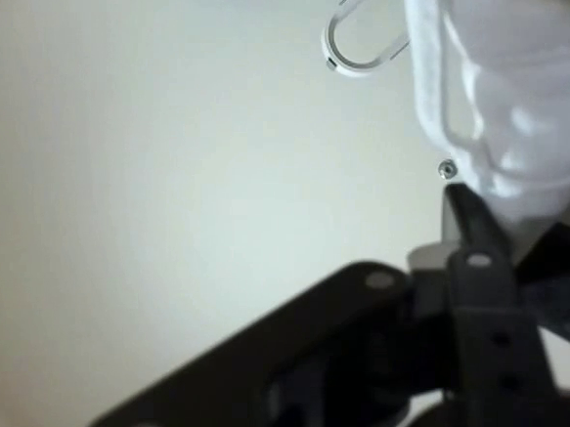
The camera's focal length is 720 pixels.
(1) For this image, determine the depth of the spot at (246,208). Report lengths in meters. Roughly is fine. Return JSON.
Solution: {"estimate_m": 2.3}
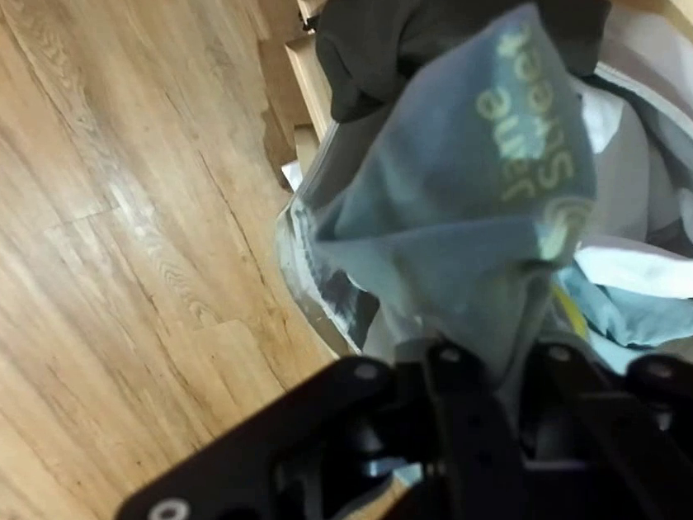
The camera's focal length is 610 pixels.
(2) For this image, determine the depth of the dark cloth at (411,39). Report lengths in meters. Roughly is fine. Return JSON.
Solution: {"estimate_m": 0.3}
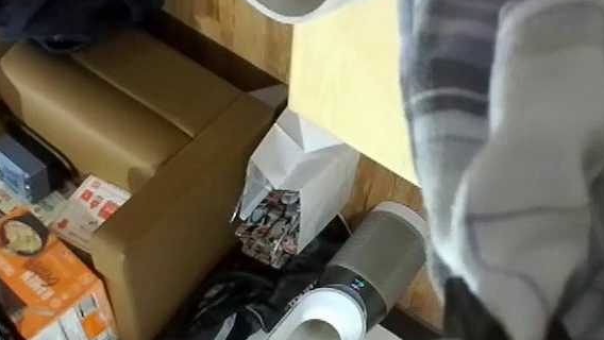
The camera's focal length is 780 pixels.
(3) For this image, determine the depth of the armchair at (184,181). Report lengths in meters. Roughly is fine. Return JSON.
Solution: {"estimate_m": 2.0}
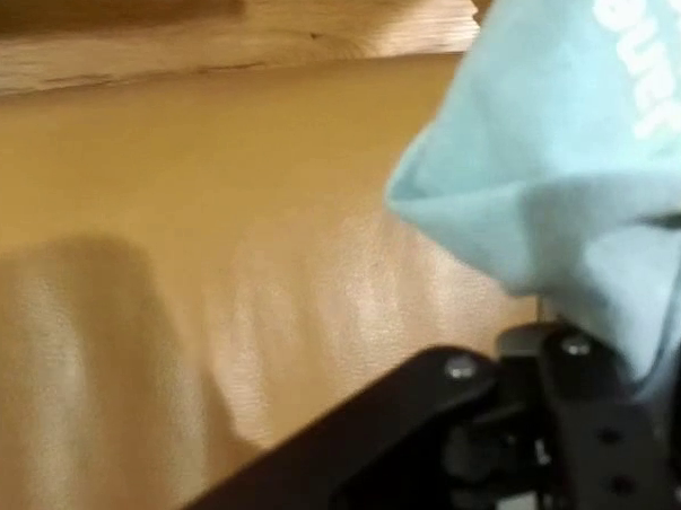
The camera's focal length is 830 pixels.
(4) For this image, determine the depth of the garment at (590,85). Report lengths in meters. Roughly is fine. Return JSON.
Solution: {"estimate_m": 0.1}
